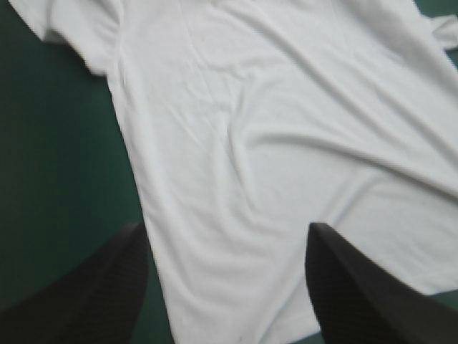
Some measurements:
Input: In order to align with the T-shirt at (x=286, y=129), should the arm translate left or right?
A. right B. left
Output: A
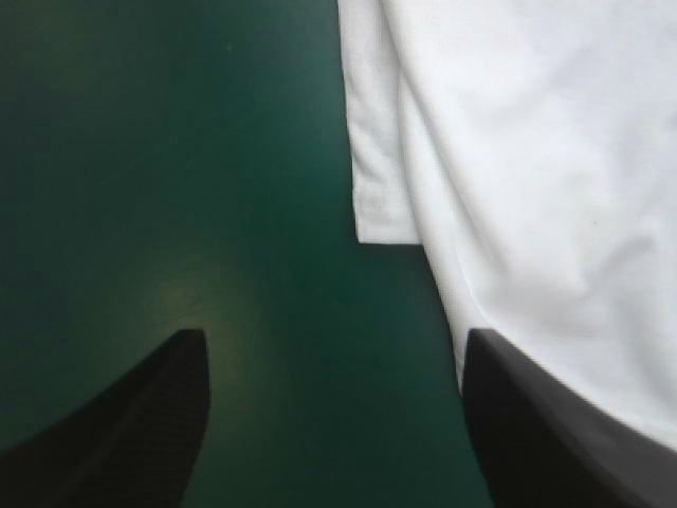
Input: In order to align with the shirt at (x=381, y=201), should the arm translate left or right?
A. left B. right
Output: B
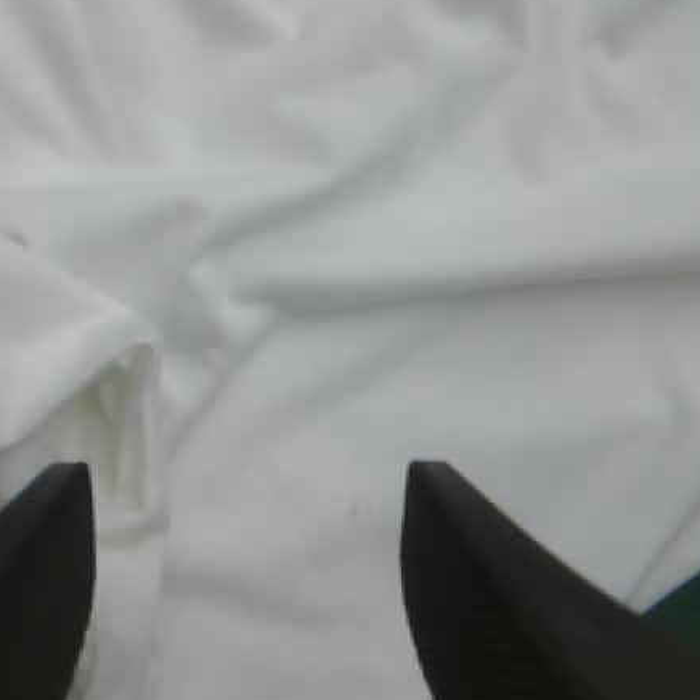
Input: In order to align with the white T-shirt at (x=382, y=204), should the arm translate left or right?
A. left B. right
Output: B
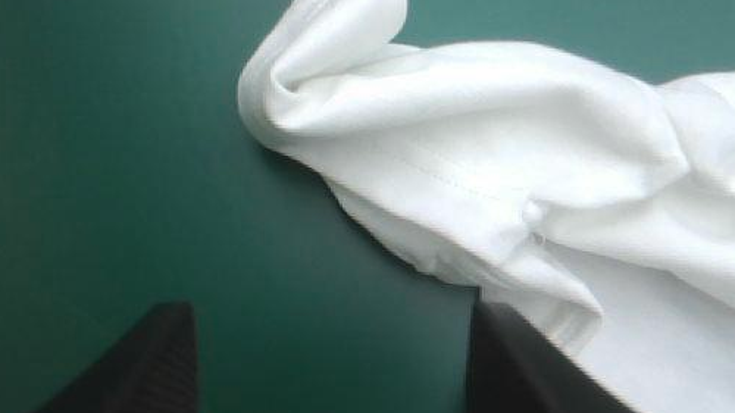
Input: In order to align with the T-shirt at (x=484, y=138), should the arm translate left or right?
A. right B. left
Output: A
